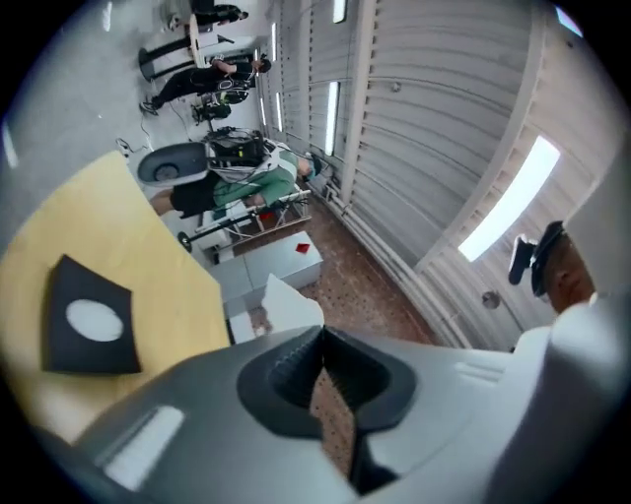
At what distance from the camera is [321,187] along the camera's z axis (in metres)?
3.296

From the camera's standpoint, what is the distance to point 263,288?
1.558 m

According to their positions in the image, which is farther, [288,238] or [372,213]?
[372,213]

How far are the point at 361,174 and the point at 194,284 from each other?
281.0 cm

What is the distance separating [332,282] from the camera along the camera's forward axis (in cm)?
220.4

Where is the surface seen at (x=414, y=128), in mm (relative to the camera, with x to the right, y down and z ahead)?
(1133, -1470, 1288)

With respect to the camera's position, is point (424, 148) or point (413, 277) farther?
point (413, 277)

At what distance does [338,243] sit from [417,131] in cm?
206.0

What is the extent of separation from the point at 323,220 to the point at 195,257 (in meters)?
2.325

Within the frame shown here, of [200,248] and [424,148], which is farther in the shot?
[200,248]

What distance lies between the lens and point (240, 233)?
2.513m

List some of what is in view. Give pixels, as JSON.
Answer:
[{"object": "tissue box", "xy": [89, 320]}]

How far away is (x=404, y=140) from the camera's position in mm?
1480

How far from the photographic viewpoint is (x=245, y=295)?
4.894 feet

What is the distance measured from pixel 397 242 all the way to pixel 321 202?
1956mm

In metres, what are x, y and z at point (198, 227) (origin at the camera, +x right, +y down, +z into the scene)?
(-1.846, -0.359, 1.900)

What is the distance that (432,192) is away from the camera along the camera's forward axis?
1469 mm

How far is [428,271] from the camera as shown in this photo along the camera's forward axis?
1868mm
